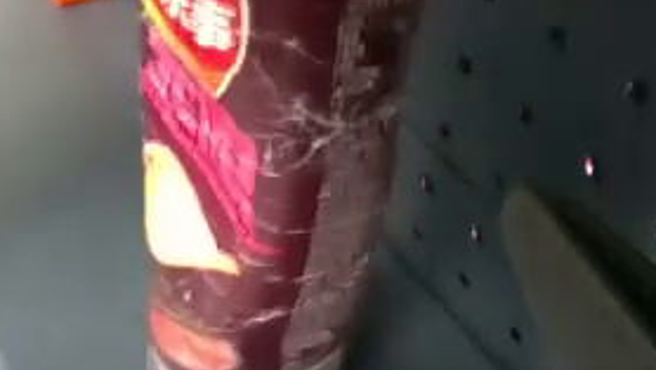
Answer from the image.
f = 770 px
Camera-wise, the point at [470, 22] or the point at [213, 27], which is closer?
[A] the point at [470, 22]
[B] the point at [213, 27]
B
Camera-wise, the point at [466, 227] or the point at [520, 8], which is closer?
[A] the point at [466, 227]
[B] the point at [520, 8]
B
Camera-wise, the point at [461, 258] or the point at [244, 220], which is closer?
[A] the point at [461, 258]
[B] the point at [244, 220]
B
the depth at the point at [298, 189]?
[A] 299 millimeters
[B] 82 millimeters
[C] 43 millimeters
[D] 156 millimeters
D
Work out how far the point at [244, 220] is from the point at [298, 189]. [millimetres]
16 millimeters
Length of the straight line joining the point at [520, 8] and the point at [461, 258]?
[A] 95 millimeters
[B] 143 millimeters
A
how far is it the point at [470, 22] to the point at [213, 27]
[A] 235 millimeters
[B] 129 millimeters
B
